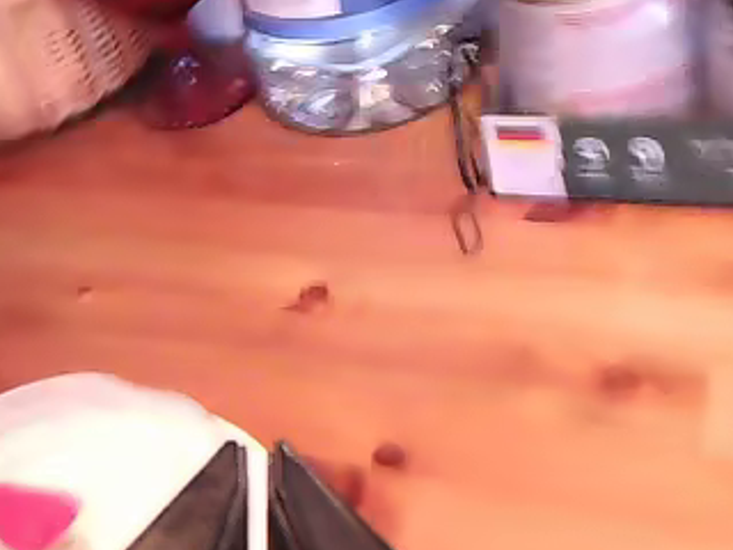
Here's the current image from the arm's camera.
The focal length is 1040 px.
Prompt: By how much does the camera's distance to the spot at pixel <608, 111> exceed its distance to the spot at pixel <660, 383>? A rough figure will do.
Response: It's 79 mm farther away.

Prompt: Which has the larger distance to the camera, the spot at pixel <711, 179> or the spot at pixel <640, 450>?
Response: The spot at pixel <711, 179>.

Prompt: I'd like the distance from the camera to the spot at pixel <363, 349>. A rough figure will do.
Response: 529 mm, roughly.

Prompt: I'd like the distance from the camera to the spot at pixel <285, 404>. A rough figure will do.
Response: About 506 mm from the camera.

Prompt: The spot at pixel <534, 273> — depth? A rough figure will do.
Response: Maybe 552 mm.

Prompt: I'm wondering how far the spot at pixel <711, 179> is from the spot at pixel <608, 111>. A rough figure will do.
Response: That's roughly 62 mm.

